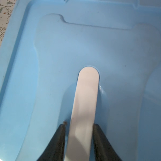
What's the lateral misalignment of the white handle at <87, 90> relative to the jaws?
Right 1.1 cm
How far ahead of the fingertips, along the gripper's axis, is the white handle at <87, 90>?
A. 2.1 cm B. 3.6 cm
A. 2.1 cm
